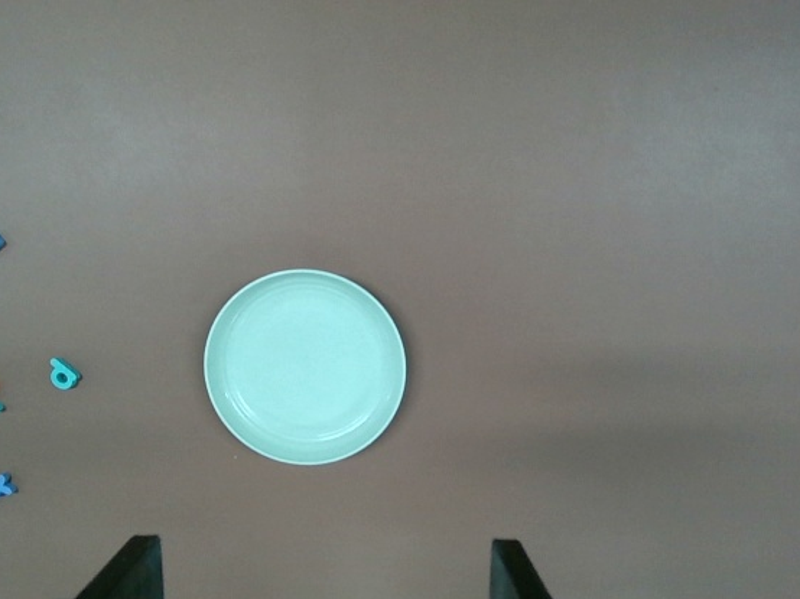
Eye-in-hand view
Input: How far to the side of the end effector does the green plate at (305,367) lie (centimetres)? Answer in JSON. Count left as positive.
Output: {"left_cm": 5.0}
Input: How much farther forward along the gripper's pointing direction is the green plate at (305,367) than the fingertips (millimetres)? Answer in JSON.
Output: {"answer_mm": 410}
